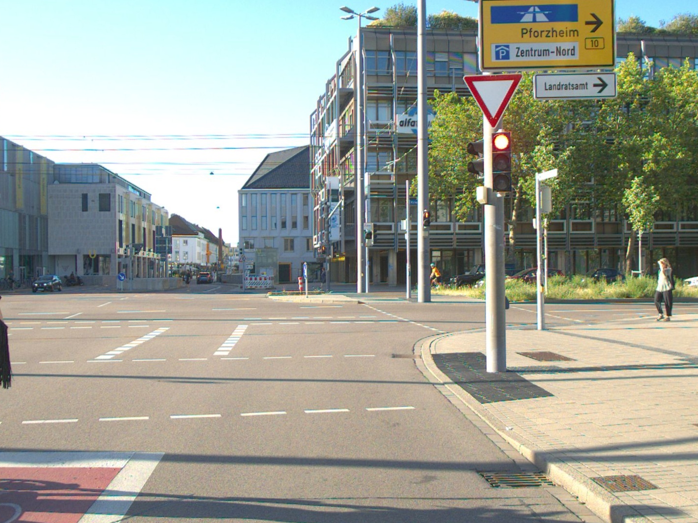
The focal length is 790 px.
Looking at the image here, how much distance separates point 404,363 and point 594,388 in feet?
11.6

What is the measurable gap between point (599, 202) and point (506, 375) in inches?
2248

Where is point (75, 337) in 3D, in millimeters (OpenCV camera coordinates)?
(-5923, 1566, 16944)

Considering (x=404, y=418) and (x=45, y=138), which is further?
(x=45, y=138)

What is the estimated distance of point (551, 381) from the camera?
10.2 metres

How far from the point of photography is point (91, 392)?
30.6ft

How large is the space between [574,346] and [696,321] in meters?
7.36

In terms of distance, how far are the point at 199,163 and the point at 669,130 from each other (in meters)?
39.2

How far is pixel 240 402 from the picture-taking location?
884 centimetres

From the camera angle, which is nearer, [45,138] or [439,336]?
[439,336]

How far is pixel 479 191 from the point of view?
6824 centimetres

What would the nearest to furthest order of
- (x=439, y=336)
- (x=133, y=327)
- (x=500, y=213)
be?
(x=439, y=336) → (x=133, y=327) → (x=500, y=213)

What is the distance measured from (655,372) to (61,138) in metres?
28.1

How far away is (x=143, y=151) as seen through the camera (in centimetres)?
3627

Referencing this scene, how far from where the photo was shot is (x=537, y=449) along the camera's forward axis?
21.6 feet

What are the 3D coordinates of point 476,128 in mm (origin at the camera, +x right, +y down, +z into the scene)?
(9826, -9818, 61444)

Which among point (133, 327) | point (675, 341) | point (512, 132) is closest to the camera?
point (675, 341)

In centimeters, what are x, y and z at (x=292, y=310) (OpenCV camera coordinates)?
(-185, 150, 2554)

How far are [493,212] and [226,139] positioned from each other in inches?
1755

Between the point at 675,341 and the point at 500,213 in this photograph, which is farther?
the point at 500,213

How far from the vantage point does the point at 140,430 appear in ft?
23.9

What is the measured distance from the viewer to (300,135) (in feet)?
112

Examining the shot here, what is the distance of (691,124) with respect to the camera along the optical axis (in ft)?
205
